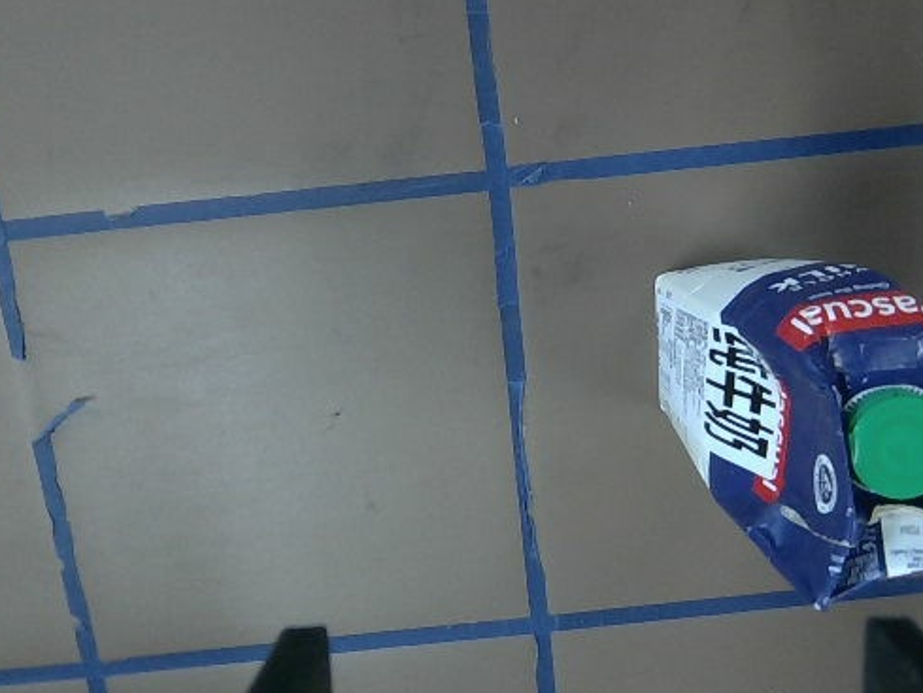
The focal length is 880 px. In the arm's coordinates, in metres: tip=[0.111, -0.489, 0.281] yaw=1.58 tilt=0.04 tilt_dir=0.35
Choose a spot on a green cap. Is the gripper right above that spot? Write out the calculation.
Green cap: at (910, 452)
Going straight down, the gripper lands at: (543, 353)
Error right in the image ≈ 0.100 m
Error up in the image ≈ 0.004 m
Image right, in the arm's axes = (cos(yaw), sin(yaw)) = (cos(1.58), sin(1.58)) = (-0.009, 1.000)
Image up, in the arm's axes = (-sin(yaw), cos(yaw)) = (-1.000, -0.009)
Move = error right × image right + error up × image up = 0.100 × (-0.009, 1.000) + 0.004 × (-1.000, -0.009) = (-0.005, 0.100) m
Target = tip + move = (0.111, -0.489) + (-0.005, 0.100) = (0.106, -0.389) m
Distance to move = √((-0.005)² + 0.100²) = 0.100 m
Lined up (within 0.02 m)? 0.100 ≥ 0.02, so no
